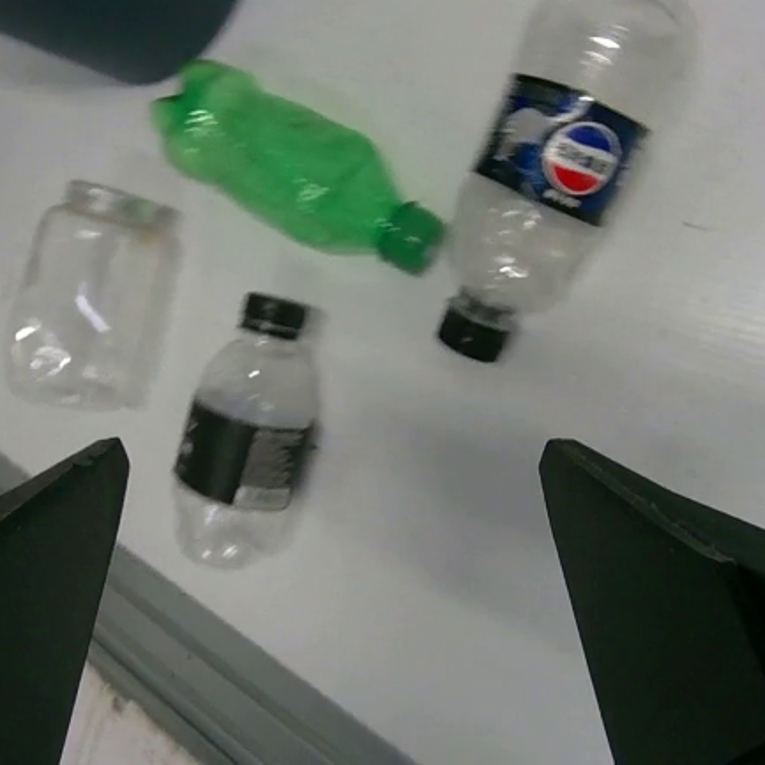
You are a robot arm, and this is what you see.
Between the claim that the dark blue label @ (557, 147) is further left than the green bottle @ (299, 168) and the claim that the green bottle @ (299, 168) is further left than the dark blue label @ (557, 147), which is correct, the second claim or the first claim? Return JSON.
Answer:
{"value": "the second claim"}
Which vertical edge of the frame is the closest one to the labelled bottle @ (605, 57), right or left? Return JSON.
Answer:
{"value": "right"}
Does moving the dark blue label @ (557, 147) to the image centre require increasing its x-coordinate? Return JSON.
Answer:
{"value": "no"}
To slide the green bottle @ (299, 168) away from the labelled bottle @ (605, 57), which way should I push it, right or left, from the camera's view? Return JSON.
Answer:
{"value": "left"}
